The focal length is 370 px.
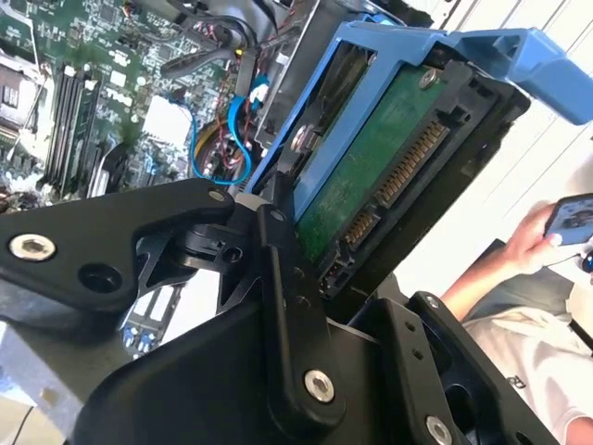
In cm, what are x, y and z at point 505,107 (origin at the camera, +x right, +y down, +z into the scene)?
(4.8, -2.6, 8.2)

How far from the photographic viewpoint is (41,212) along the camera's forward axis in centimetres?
7.1

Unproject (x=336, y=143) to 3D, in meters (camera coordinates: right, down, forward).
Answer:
(0.014, -0.027, 0.127)

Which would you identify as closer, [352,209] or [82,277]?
[82,277]

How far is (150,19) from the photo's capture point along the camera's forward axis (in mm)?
347

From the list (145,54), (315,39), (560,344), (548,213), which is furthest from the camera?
(560,344)

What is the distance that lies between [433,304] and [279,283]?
6.1 centimetres

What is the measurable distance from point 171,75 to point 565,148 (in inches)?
17.73

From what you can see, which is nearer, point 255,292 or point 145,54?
point 255,292

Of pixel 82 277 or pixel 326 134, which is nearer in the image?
pixel 82 277

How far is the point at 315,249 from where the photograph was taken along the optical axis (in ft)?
0.38

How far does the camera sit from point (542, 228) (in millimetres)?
460

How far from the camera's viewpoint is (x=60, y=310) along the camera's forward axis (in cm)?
6.0

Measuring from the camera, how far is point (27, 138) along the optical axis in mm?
403

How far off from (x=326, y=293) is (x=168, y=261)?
0.05m

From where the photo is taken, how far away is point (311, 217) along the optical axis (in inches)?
4.96

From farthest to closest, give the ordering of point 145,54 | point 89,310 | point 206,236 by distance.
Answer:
point 145,54 → point 206,236 → point 89,310

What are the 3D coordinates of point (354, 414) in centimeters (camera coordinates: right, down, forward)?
(1.2, 3.8, 7.2)

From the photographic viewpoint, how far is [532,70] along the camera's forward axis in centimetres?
7.5

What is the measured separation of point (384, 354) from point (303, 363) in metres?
0.03

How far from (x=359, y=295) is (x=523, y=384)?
2.795ft

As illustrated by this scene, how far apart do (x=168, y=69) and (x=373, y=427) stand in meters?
0.21

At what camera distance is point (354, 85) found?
0.461ft
